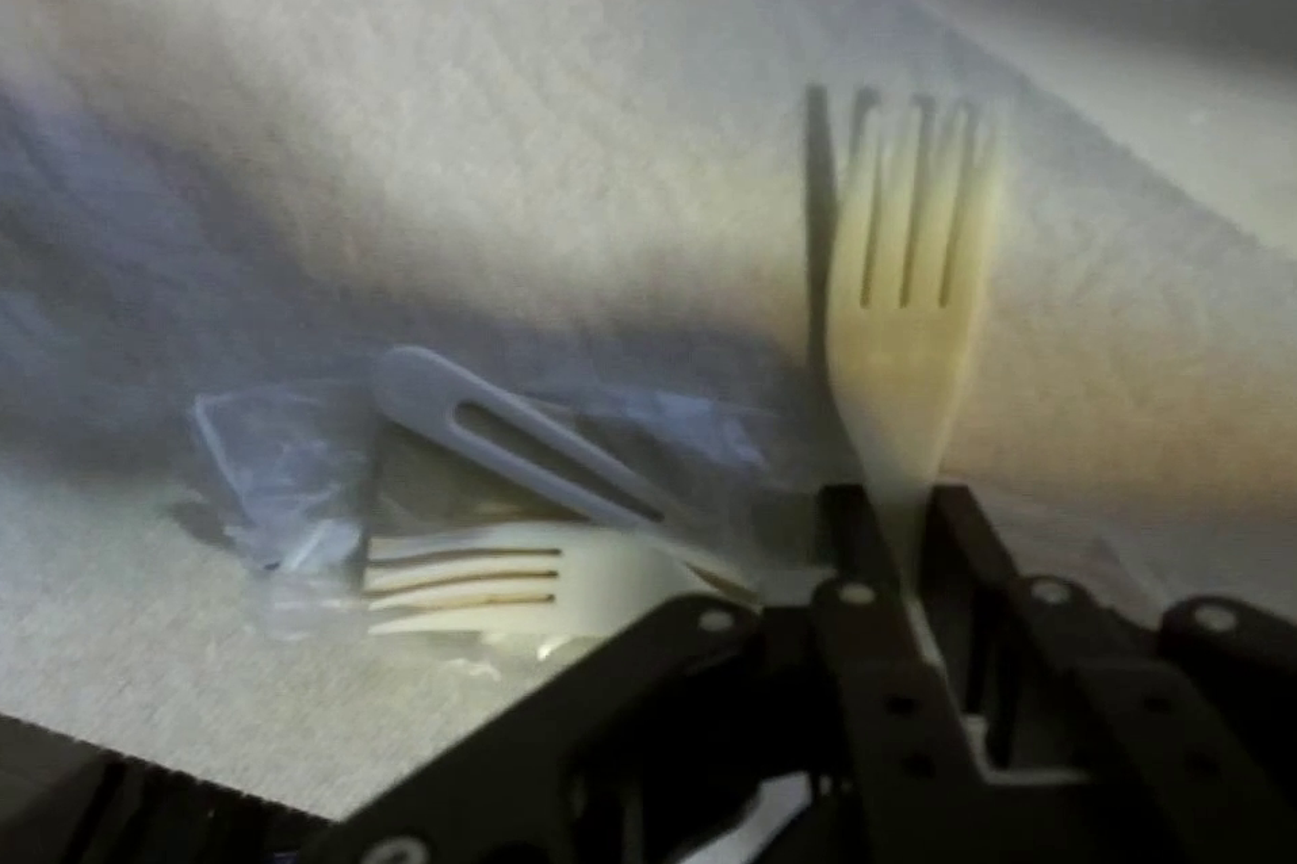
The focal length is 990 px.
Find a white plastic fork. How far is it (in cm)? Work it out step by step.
Location: (530, 576)
Opposite edges: (364, 577), (704, 579)
Size in pixels = √((704 − 364)² + (579 − 577)²) = 340 px
Physical size ≈ 5.1 cm
Depth = focal length × physical size / size in pixels = 990 × 5.1 / 340 = 14.8 cm
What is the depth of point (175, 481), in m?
0.15
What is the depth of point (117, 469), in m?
0.15
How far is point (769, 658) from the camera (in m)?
0.12
